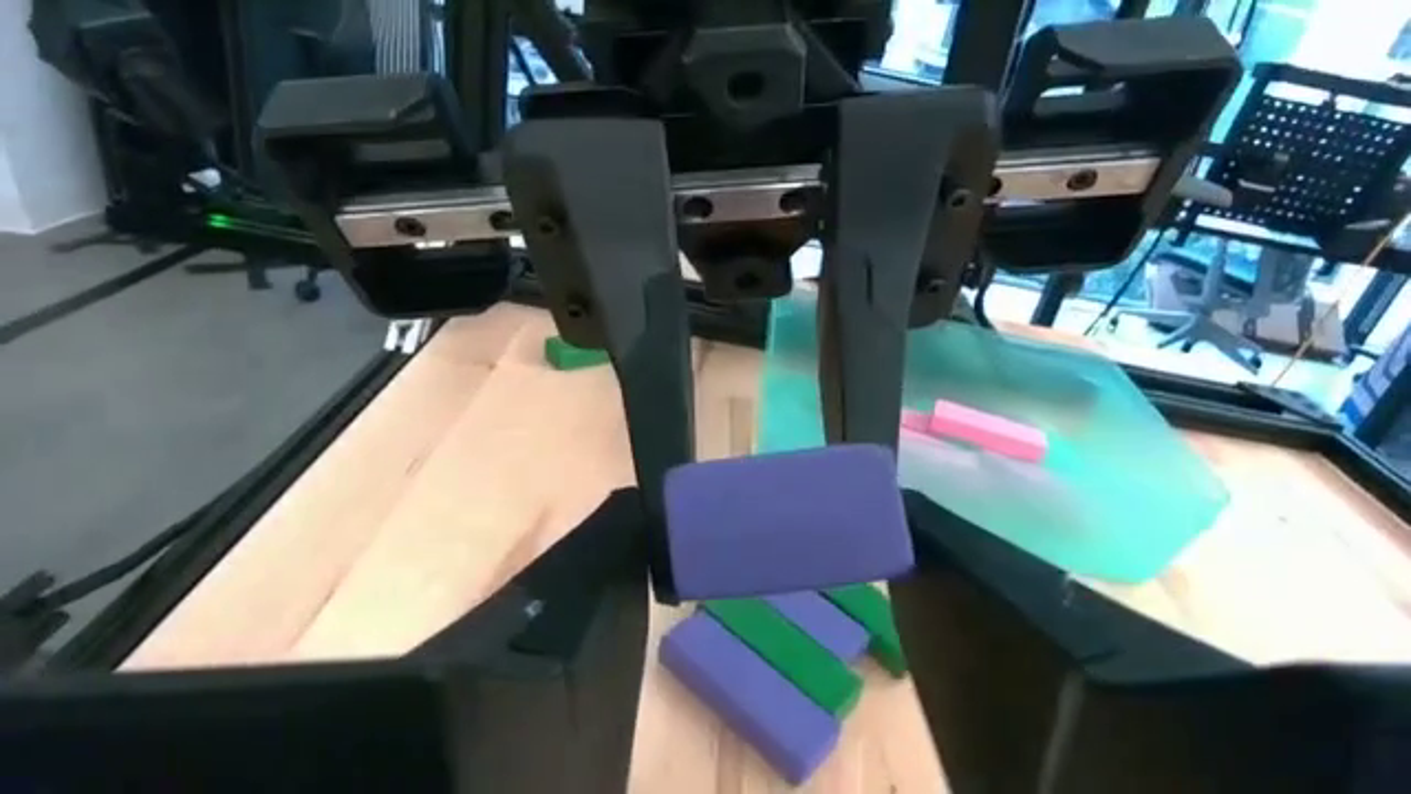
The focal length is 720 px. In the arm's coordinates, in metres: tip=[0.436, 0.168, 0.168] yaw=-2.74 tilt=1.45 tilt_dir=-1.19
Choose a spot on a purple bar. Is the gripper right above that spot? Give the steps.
Purple bar: at (788, 523)
Where the gripper would land: below the image
Offset right in the image ≈ -0.005 m
Offset up in the image ≈ -0.021 m (measured in the arm's xy plane; from this camera angle, the point appears above the landing spot)
Image right, in the arm's axes = (cos(yaw), sin(yaw)) = (cos(-2.74), sin(-2.74)) = (-0.920, -0.391)
Image up, in the arm's axes = (-sin(yaw), cos(yaw)) = (0.391, -0.920)
Move = offset right × image right + offset up × image up = -0.005 × (-0.920, -0.391) + (-0.021) × (0.391, -0.920) = (-0.004, 0.021) m
New position = tip + move = (0.436, 0.168) + (-0.004, 0.021) = (0.432, 0.189) m
Length of the move = √((-0.004)² + 0.021²) = 0.021 m
Lined up (within 0.02 m)? 0.021 ≥ 0.02, so no
